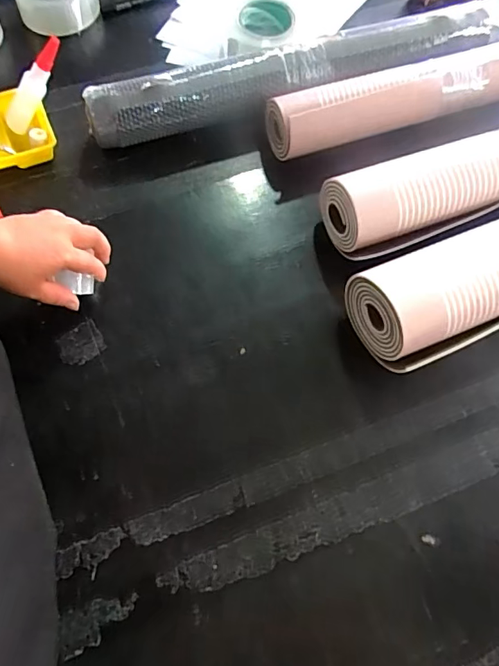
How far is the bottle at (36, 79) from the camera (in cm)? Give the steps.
Endpoints: (57, 37), (11, 131)
True size ≈ 14.3 cm
Size in pixels = √((57 − 11)² + (131 − 37)²) = 105 px
Focal length ≈ 480 px
Distance from the camera = focal length × true size / size in pixels = 480 × 14.3 / 105 = 65.4 cm
